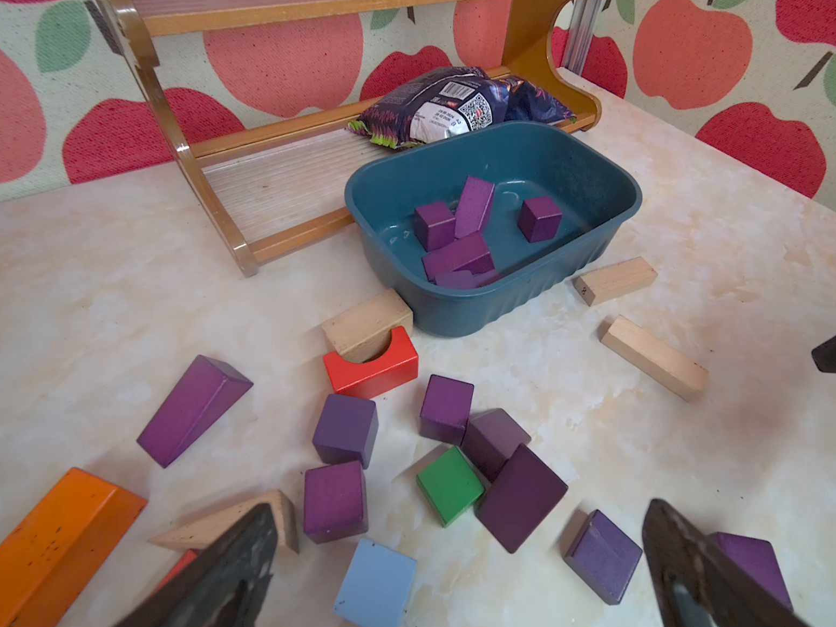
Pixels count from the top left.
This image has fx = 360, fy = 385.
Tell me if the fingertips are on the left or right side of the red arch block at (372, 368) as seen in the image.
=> right
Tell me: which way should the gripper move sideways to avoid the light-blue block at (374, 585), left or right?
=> right
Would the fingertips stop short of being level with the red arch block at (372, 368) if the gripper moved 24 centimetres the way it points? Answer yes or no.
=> no
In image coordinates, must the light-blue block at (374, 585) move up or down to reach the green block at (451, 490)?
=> up
